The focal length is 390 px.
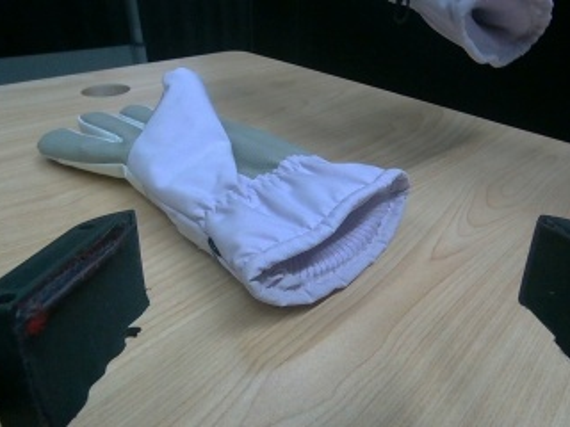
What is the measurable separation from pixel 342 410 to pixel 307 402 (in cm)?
1.3

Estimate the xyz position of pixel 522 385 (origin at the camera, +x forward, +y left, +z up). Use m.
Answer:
(0.142, -0.090, -0.065)

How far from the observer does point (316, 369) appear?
0.481 feet

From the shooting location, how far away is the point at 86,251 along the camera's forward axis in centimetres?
7.0

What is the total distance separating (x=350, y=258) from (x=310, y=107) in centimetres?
24.7

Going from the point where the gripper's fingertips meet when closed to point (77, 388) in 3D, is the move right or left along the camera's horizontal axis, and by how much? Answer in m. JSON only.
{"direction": "left", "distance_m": 0.048}

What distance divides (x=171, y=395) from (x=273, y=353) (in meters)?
0.040

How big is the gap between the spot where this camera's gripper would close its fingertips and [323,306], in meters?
0.074

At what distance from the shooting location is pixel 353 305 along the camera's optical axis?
6.85 inches

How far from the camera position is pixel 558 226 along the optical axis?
0.258 feet

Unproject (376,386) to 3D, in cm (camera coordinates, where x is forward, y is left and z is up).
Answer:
(14.0, -3.4, -6.4)

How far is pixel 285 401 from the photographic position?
5.33 inches

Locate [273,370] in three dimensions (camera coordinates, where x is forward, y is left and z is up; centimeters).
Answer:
(14.5, 0.4, -5.9)

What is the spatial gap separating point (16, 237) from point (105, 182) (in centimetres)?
6.6

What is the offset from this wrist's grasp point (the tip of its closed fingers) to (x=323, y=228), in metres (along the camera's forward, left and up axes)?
(0.051, -0.003, -0.004)

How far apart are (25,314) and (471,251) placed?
205 millimetres

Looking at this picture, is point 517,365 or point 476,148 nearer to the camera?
point 517,365

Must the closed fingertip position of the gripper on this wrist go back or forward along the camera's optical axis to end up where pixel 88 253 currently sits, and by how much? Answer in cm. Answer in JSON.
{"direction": "back", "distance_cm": 4.1}

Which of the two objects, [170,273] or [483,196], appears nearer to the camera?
[170,273]

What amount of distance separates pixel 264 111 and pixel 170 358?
283 mm

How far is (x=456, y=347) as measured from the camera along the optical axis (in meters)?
0.155

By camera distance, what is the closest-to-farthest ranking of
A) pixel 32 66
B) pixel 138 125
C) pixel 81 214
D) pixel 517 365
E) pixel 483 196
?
pixel 517 365, pixel 81 214, pixel 483 196, pixel 138 125, pixel 32 66

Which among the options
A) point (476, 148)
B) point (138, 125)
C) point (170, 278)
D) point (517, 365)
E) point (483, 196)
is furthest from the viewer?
point (476, 148)

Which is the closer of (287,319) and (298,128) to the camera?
(287,319)

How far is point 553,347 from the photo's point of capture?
156mm

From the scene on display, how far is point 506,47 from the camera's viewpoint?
263 millimetres

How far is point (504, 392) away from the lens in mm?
139
